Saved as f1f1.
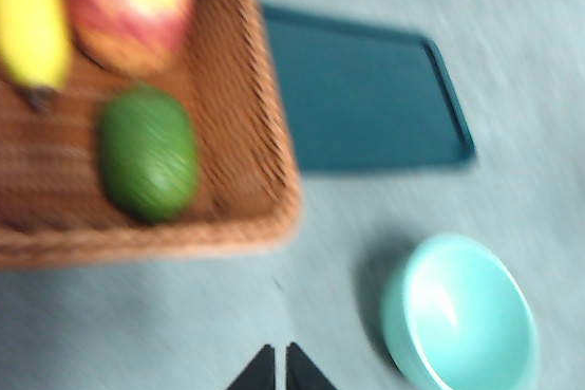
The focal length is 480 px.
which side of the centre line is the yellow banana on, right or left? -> left
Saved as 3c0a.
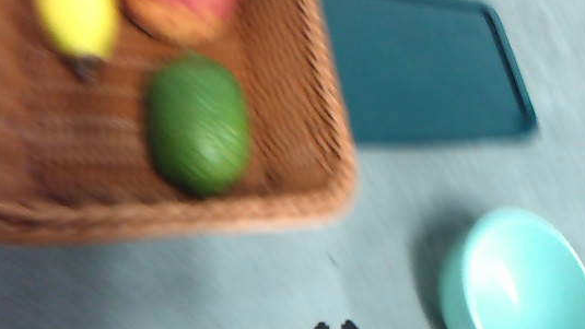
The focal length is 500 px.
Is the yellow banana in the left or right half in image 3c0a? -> left
